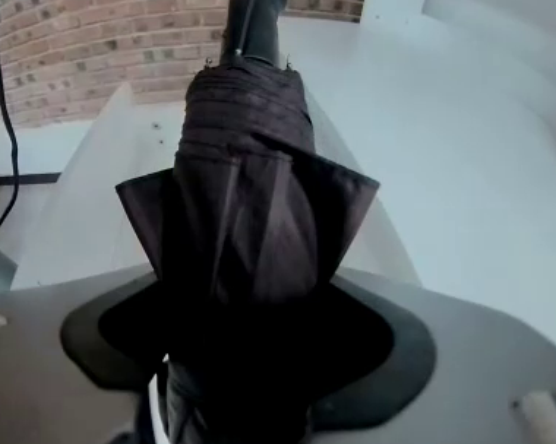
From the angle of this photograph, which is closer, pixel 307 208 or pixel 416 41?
pixel 307 208

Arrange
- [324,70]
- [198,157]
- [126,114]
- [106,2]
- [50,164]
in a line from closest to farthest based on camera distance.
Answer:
[198,157] → [126,114] → [324,70] → [106,2] → [50,164]

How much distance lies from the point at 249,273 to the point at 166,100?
91.2cm

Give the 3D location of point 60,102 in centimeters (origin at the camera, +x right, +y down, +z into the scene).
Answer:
(-91.3, -43.9, 57.0)

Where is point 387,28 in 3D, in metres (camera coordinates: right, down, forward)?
(0.377, -0.577, 0.499)

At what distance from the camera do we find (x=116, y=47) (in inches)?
18.66

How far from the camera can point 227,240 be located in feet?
0.26

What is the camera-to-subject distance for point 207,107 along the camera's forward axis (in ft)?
0.24

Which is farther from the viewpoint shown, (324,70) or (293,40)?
(293,40)

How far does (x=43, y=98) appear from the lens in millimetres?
520

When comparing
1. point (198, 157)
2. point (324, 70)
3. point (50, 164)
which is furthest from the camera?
point (50, 164)

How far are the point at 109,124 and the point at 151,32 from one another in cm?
60.5

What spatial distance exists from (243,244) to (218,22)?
0.79 metres

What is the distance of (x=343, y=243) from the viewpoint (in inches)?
3.34

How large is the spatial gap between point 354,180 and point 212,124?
0.06 meters

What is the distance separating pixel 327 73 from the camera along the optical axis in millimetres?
280

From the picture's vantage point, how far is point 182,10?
441 millimetres

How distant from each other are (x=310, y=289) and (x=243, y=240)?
35 millimetres

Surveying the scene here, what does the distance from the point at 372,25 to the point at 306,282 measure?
2.617 ft

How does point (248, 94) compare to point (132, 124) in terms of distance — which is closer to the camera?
point (248, 94)

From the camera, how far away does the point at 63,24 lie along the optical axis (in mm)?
327

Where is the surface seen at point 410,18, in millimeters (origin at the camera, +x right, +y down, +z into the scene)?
(480, -629, 487)

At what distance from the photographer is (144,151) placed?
0.30 meters
